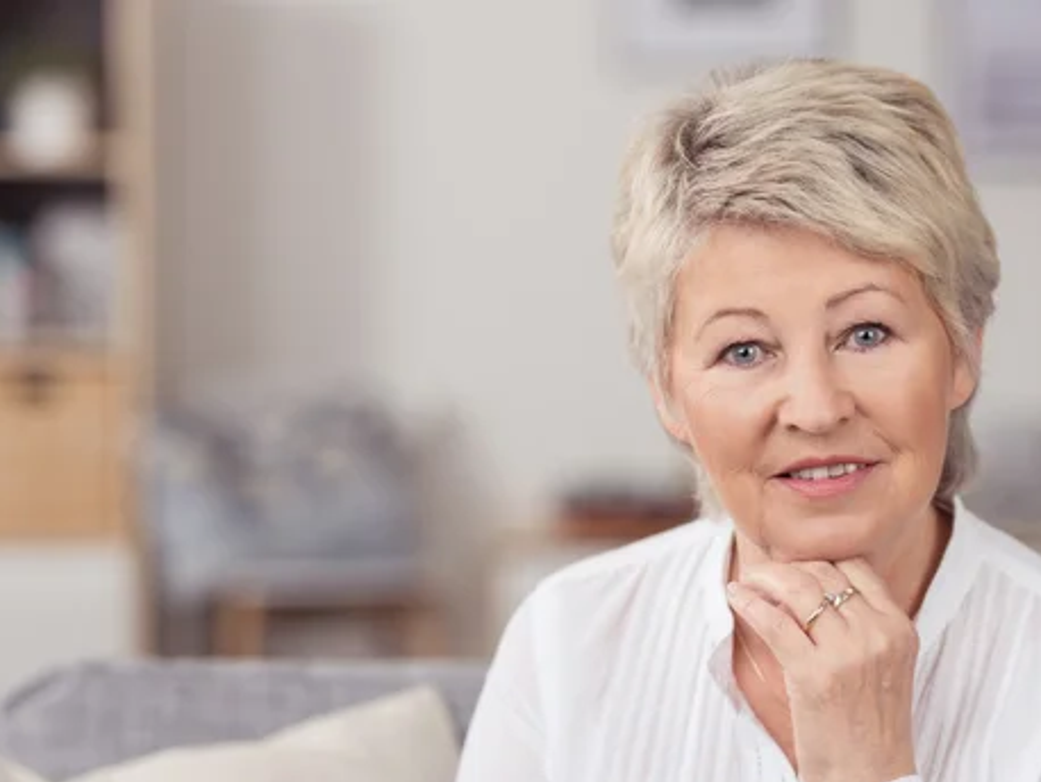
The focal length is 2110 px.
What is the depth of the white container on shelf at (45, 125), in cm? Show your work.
Edges: (50, 70), (50, 167)
Actual size ≈ 21.4 cm
Size in the image = 167 - 70 = 97 px
Distance from the camera = focal length · actual size / size in the image = 2110 · 21.4 / 97 = 465.5 cm
